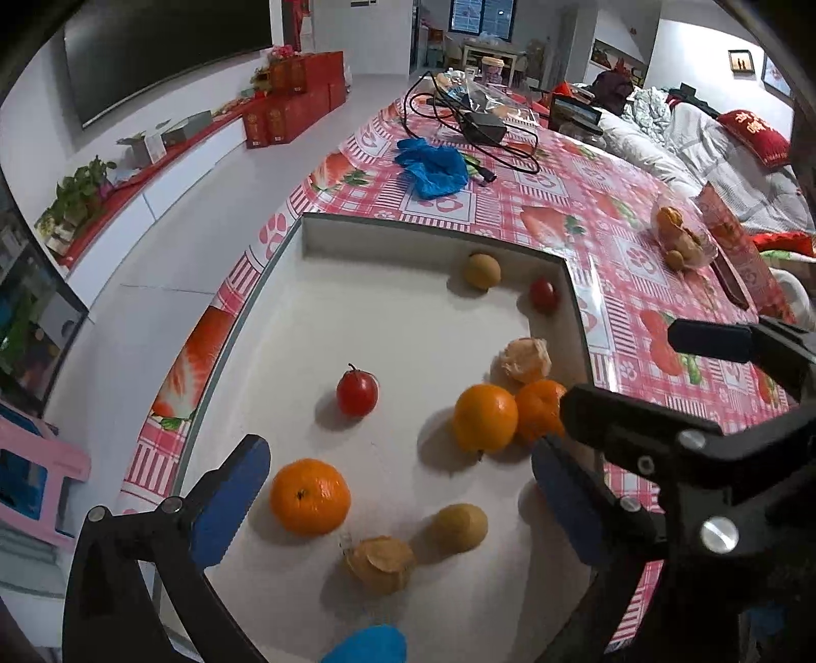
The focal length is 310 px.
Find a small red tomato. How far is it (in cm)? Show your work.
Location: (358, 390)
Endpoints: (346, 415), (367, 372)
Size in pixels = sqrt((367 - 346)**2 + (415 - 372)**2) = 48 px
Real size ~ 2.5 cm
Distance from the camera = focal length * real size / size in pixels = 310 * 2.5 / 48 = 16.1 cm
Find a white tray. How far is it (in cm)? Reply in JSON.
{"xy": [370, 293], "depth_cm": 22.2}
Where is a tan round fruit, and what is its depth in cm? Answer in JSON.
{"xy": [460, 526], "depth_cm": 12.2}
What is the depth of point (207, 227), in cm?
113.8
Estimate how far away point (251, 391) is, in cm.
17.7
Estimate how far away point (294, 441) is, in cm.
16.2
